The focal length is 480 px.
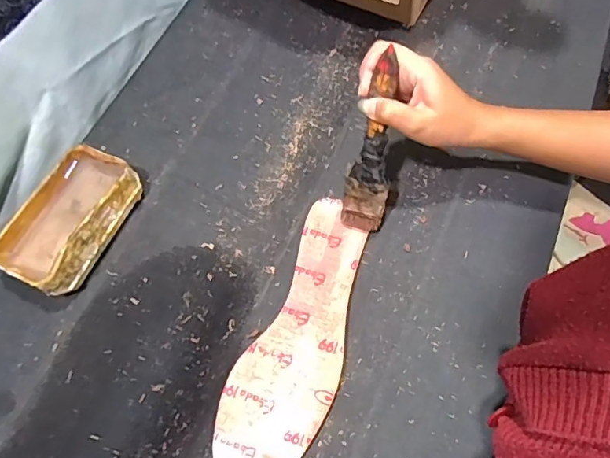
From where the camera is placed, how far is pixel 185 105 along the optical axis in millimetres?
524

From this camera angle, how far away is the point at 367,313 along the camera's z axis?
0.420 m

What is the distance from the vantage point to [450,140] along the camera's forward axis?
0.371 meters

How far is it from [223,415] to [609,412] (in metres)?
0.287

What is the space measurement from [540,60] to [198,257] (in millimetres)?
415

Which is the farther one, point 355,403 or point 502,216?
point 502,216

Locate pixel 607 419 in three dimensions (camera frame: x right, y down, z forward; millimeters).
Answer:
(136, 86, 200)

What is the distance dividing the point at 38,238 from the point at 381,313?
0.309 metres

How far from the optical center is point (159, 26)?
2.752ft

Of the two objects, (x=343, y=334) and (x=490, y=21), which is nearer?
(x=343, y=334)

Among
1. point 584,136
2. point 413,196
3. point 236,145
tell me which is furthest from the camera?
point 236,145

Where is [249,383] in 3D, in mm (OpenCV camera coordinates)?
(-43, 125, 402)

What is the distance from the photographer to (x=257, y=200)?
1.663ft

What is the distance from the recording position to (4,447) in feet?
1.382

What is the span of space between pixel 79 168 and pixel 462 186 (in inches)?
14.07

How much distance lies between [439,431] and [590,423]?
0.180m

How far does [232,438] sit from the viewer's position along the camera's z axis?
0.388 metres

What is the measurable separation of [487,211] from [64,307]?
15.35 inches

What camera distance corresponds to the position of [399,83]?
36.4 centimetres

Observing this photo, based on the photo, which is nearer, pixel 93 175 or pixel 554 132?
pixel 554 132

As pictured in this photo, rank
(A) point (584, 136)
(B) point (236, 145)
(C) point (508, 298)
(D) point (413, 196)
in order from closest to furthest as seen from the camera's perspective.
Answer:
1. (A) point (584, 136)
2. (C) point (508, 298)
3. (D) point (413, 196)
4. (B) point (236, 145)

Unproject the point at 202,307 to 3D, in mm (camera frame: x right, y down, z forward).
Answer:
(-94, 74, 474)

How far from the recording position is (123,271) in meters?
0.469
